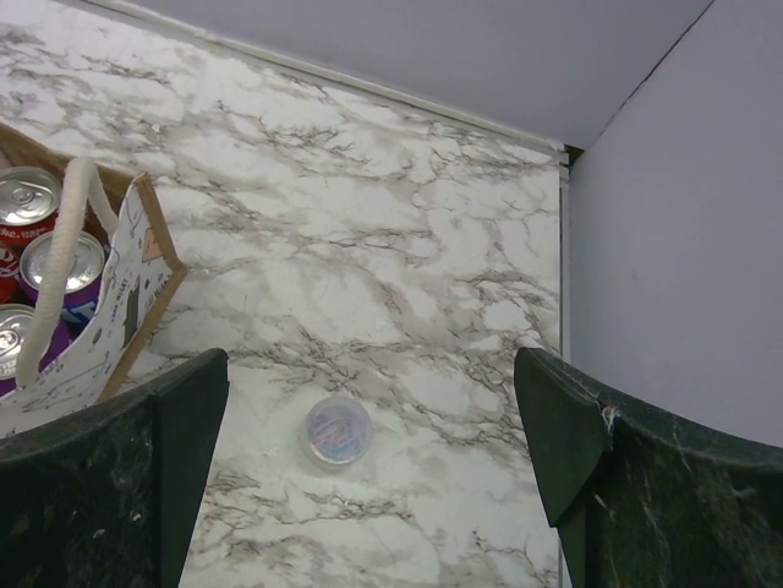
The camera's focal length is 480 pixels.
How far must I push the gripper forward so the fingertips line up with the Coke can near (31, 190) in cm?
21.8

Quick one: is the Coke can near (31, 190) leftward of the tool tip? Reply YES or NO.
YES

How far forward is the bag near (144, 272), measured from the fingertips along where the gripper points in cm?
19.5

Exercise: find the lateral displacement from the fingertips to the purple can near (15, 315). Measure in cm.
25.3 to the left

In this picture, how far from the camera is the purple can near (15, 315) in cm?
32.9

tool tip to the handle near (82, 184), distance please
Measure in cm.
18.6

Looking at this frame, should the TCP go left to align with the bag near (144, 272)? Reply YES or NO.
YES

